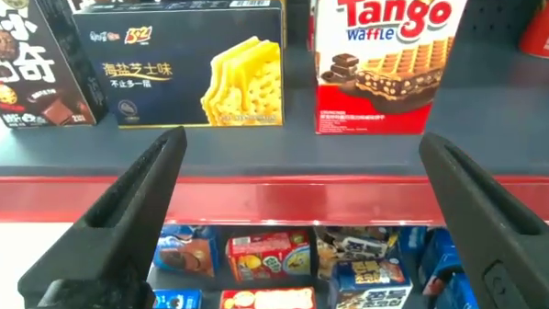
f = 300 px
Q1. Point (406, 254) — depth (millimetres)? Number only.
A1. 580

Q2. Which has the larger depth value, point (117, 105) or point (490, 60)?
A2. point (490, 60)

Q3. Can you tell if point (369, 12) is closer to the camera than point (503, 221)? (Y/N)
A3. N

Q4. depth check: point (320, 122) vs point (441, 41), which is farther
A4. point (320, 122)

